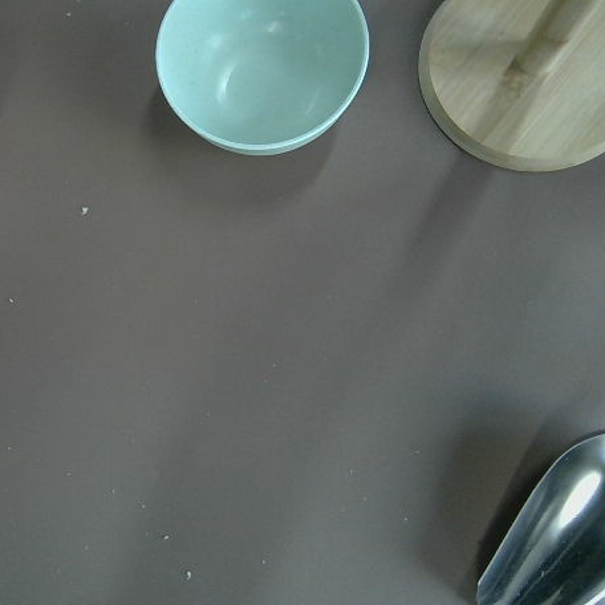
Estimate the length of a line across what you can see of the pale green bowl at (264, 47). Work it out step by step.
Real size ~ 13.3 cm
Edge pixels: (157, 61), (368, 61)
Size in pixels = 368 - 157 = 211 px
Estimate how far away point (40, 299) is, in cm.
43.5
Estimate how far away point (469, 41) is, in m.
0.420
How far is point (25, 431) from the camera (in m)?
0.421
